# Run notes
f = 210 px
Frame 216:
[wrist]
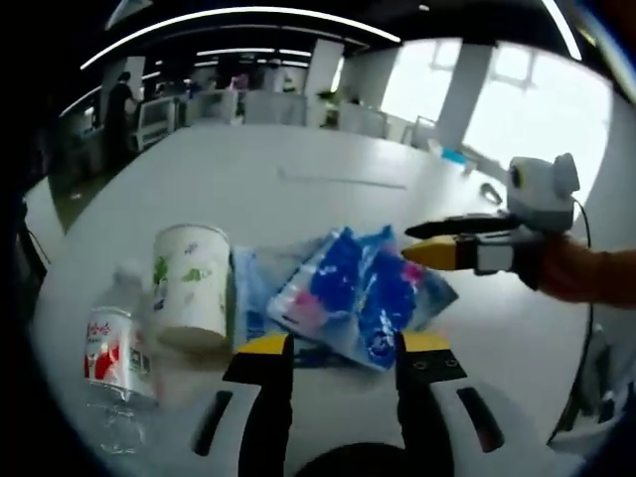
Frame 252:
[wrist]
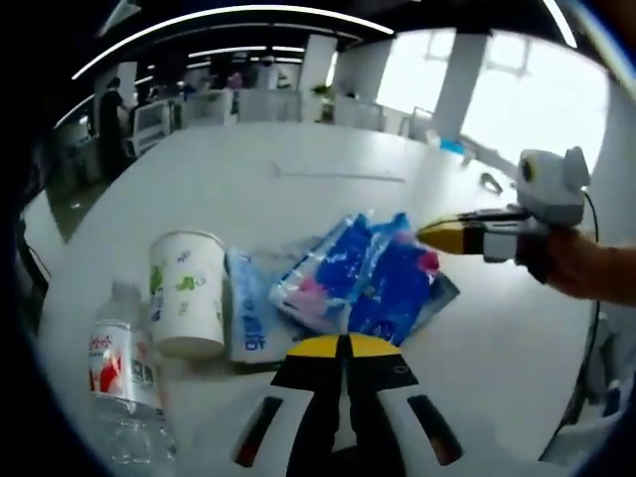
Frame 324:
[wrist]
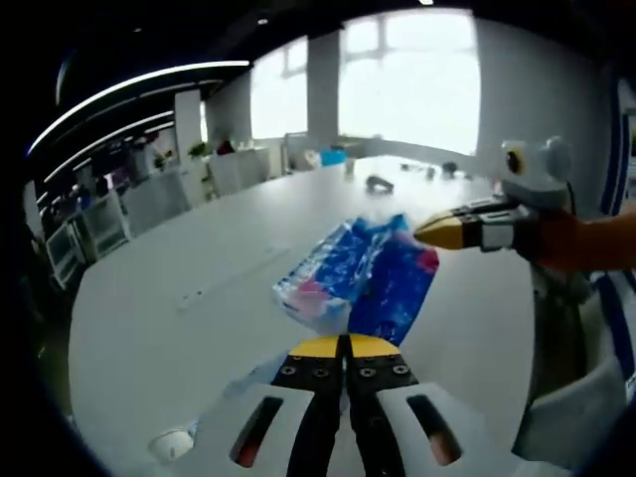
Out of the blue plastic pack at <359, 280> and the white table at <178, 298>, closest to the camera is the blue plastic pack.
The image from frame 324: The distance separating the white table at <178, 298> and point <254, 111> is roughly 4299 millimeters.
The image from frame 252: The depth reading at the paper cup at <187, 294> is 106 millimeters.
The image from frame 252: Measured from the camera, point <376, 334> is 129 millimeters away.
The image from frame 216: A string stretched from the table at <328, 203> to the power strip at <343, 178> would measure 122 millimeters.
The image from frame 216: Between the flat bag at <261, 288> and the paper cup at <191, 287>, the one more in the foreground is the paper cup.
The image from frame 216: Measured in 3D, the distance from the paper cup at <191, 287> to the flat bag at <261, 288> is 67 millimeters.
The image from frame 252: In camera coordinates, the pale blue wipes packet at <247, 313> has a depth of 143 millimeters.
